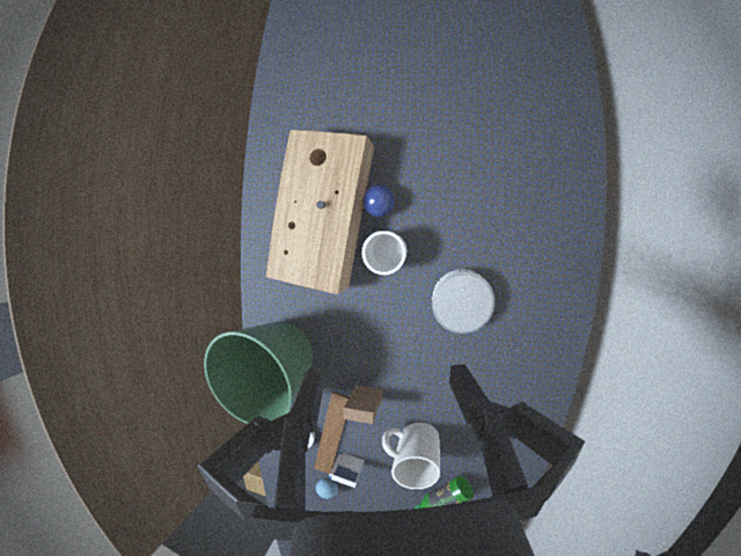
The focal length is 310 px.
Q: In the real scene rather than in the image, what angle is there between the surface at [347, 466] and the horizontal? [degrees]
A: 90 degrees
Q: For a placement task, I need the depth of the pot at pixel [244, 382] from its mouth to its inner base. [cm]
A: 12.1 cm
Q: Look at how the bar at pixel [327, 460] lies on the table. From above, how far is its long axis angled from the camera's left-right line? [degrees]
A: 76 degrees
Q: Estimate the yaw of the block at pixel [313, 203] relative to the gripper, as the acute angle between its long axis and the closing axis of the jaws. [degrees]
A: 78 degrees
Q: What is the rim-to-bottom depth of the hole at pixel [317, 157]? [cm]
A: 3.2 cm
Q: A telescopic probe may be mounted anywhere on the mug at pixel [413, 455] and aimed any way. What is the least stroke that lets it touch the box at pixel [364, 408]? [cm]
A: 3.7 cm
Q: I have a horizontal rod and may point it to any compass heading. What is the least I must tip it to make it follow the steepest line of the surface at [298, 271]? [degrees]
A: 0 degrees
